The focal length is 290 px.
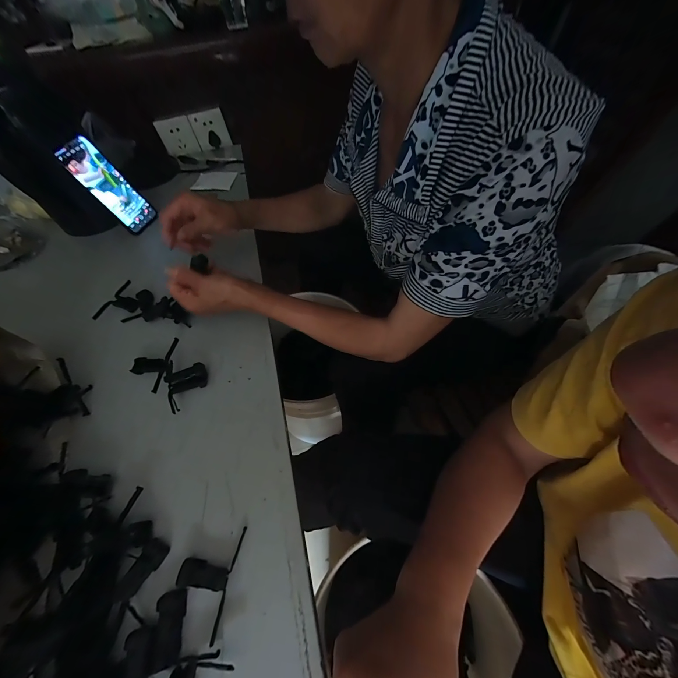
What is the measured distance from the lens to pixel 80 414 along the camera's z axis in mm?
373

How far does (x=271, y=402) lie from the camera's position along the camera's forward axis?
36.8cm

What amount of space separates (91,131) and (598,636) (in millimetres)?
1153

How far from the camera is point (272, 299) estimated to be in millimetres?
389

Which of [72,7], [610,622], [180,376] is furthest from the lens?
[72,7]

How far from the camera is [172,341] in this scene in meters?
0.42

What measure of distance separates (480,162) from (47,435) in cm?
56.6

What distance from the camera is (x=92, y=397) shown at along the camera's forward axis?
385 mm

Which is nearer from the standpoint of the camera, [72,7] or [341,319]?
[341,319]

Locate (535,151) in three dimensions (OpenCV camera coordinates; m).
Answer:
(0.156, -0.149, 0.232)

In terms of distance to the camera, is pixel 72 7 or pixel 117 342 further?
pixel 72 7

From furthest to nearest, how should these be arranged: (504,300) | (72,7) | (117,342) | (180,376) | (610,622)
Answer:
(72,7) → (504,300) → (117,342) → (180,376) → (610,622)

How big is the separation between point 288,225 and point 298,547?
507 mm

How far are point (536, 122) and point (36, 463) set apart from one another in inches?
23.22

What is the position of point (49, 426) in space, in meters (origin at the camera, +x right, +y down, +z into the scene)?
(-0.365, 0.110, 0.366)

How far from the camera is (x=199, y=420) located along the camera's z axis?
360mm

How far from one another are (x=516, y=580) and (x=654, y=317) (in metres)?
0.37

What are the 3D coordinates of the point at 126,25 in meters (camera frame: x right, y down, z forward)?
(-0.486, -0.716, 0.666)

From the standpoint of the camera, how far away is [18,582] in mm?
266

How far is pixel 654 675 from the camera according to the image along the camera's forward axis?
0.648 ft

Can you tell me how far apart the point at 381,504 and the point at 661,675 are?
213 mm

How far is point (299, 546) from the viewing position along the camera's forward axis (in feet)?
0.93
